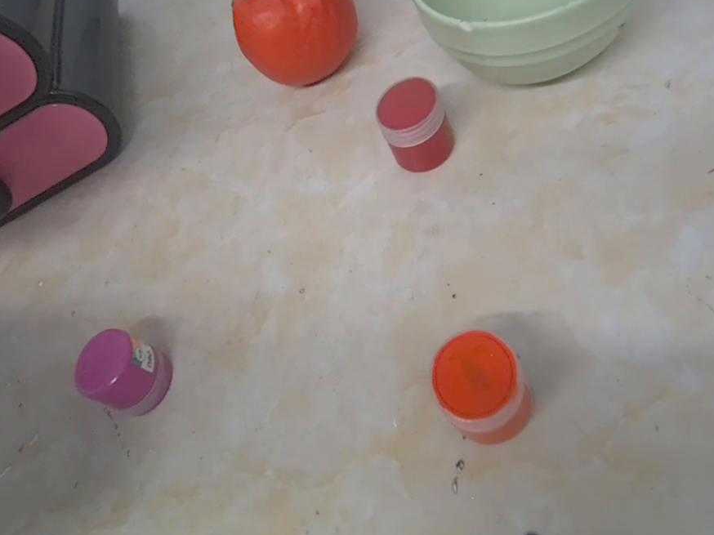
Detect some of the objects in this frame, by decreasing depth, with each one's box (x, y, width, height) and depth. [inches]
- red jar: [377, 78, 77, 94], 10.2 in
- purple jar: [75, 328, 98, 88], 9.9 in
- orange jar: [432, 331, 101, 113], 7.5 in

